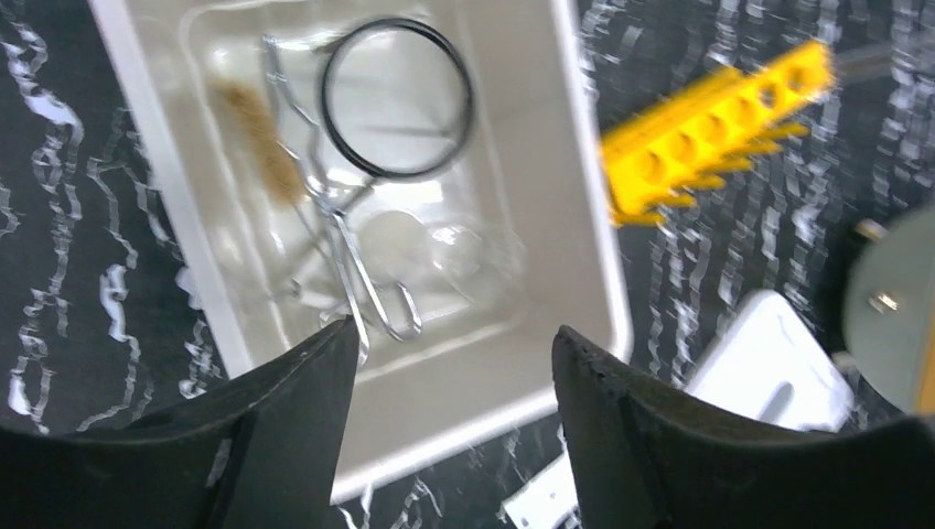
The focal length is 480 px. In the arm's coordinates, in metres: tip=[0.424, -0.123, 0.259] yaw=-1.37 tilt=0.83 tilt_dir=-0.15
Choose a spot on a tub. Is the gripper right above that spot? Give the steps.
Tub: at (584, 165)
Going straight down, the gripper lands at: (349, 261)
Error right in the image ≈ 0.110 m
Error up in the image ≈ 0.062 m
Image right, in the arm's axes = (cos(yaw), sin(yaw)) = (cos(-1.37), sin(-1.37)) = (0.199, -0.980)
Image up, in the arm's axes = (-sin(yaw), cos(yaw)) = (0.980, 0.199)
Move = error right × image right + error up × image up = 0.110 × (0.199, -0.980) + 0.062 × (0.980, 0.199) = (0.083, -0.095) m
Target = tip + move = (0.424, -0.123) + (0.083, -0.095) = (0.507, -0.218) m
Length of the move = √(0.083² + (-0.095)²) = 0.126 m
Lined up (within 0.02 m)? 0.126 ≥ 0.02, so no
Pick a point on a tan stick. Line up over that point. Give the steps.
Tan stick: at (259, 137)
Going straight down, the gripper lands at: (349, 261)
Error right in the image ≈ -0.059 m
Error up in the image ≈ 0.087 m
Image right, in the arm's axes = (cos(yaw), sin(yaw)) = (cos(-1.37), sin(-1.37)) = (0.199, -0.980)
Image up, in the arm's axes = (-sin(yaw), cos(yaw)) = (0.980, 0.199)
Move = error right × image right + error up × image up = -0.059 × (0.199, -0.980) + 0.087 × (0.980, 0.199) = (0.074, 0.075) m
Target = tip + move = (0.424, -0.123) + (0.074, 0.075) = (0.498, -0.048) m
Length of the move = √(0.074² + 0.075²) = 0.105 m
Lined up before moving (within 0.02 m)? 0.105 ≥ 0.02, so no
